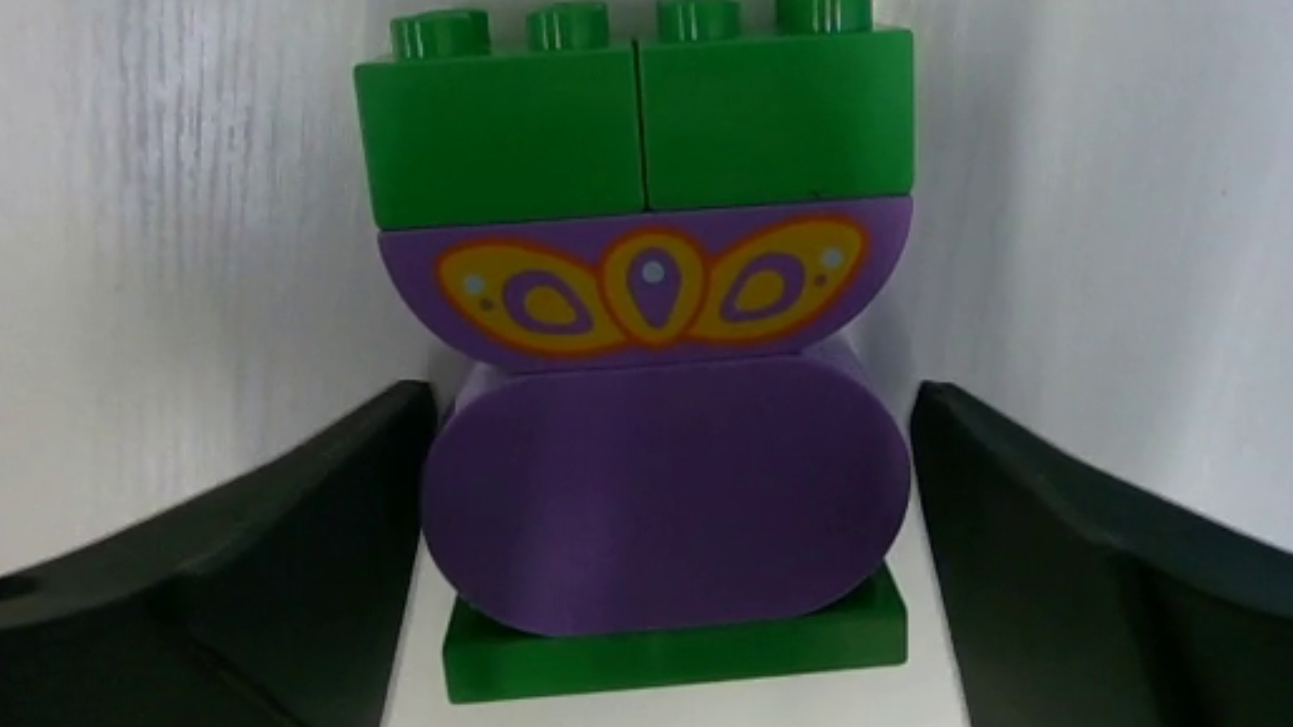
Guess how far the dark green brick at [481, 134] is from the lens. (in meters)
0.112

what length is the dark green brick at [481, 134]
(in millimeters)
31

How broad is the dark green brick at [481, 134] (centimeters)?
1.9

